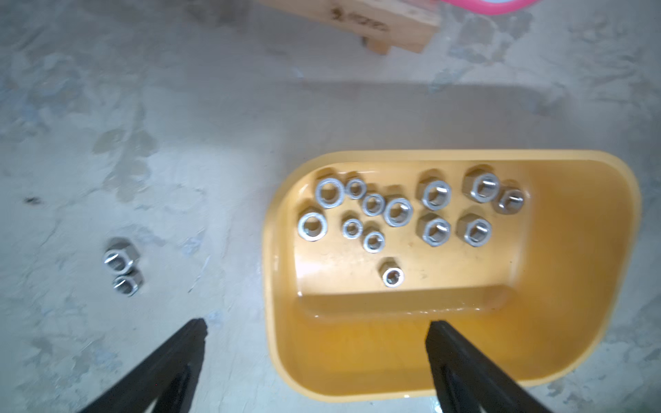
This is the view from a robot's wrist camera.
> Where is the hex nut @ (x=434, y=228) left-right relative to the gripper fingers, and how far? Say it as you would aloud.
Ten centimetres right
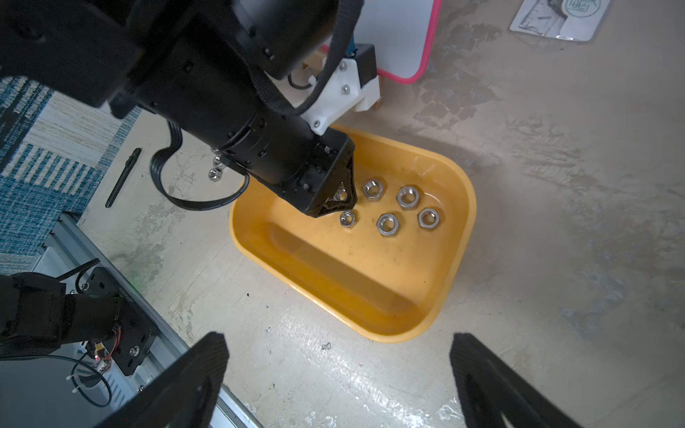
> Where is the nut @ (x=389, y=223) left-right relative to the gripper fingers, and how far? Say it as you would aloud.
Six centimetres right
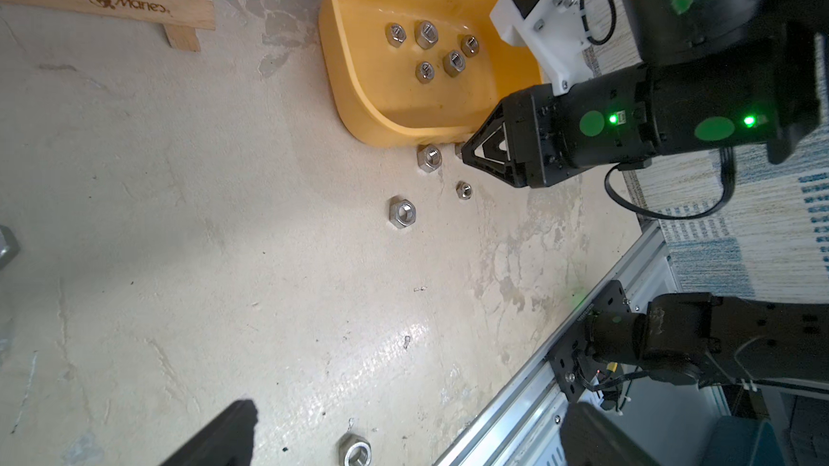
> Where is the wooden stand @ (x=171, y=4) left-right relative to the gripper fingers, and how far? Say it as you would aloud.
Fourteen centimetres left
